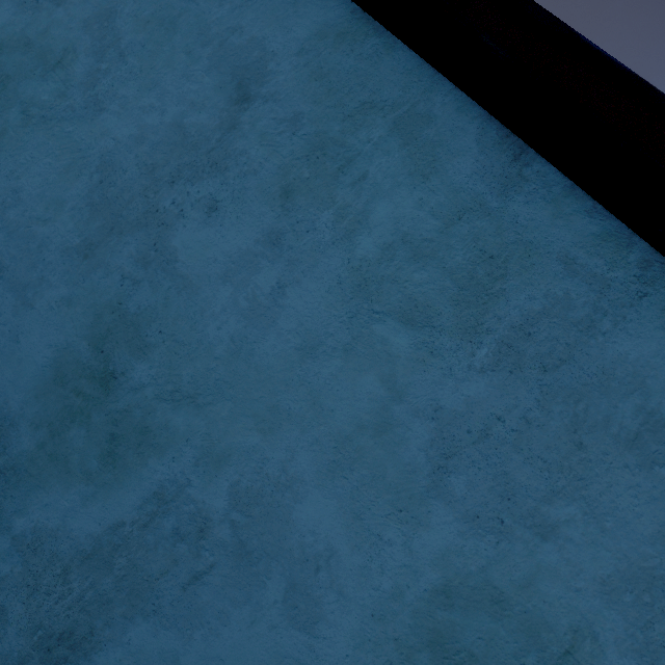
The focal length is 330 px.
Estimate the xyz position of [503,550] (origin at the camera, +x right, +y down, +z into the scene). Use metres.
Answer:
(0.44, 0.57, 0.86)

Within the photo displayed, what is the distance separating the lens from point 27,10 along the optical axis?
135cm

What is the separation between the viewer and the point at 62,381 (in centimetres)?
111

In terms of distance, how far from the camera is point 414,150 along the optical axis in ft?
3.41

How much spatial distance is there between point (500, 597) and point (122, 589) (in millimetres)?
1069

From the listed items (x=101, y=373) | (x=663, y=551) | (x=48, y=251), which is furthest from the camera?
(x=48, y=251)

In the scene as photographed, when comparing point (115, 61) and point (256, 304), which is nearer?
point (256, 304)

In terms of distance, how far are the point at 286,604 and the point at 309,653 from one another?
13cm

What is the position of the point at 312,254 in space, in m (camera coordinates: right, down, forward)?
(-0.06, -0.25, 1.04)

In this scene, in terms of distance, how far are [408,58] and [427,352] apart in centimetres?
96

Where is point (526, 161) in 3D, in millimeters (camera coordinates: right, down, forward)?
(575, -507, 986)

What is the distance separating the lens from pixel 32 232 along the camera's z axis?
1202 mm

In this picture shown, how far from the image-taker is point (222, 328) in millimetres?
1052

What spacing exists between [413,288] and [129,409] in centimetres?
97

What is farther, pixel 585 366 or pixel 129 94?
pixel 129 94

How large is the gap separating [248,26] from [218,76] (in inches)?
8.4

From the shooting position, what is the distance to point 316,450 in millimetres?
963

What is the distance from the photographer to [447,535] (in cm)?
89

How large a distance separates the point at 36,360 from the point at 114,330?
301mm

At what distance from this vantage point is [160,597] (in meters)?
0.97

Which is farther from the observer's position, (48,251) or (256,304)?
(48,251)

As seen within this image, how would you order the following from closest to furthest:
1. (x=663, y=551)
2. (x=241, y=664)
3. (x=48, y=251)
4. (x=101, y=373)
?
(x=663, y=551)
(x=241, y=664)
(x=101, y=373)
(x=48, y=251)

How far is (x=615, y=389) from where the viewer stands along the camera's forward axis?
0.88 meters
